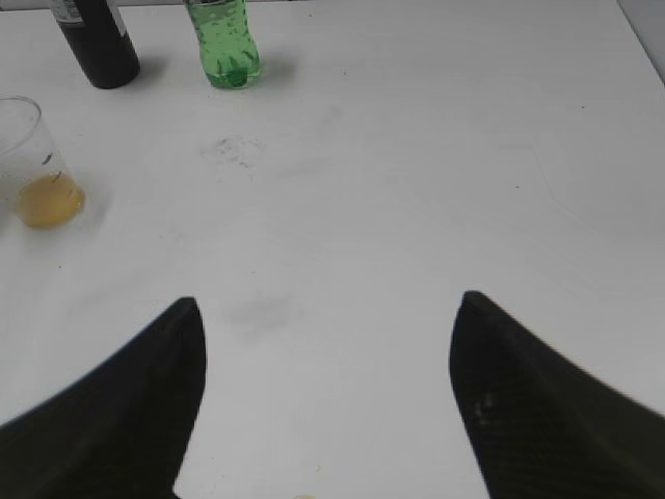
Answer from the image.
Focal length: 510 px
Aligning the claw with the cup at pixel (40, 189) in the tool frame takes 23 centimeters to the left and 7 centimeters down.
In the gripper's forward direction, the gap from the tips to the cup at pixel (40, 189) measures 30 centimeters.
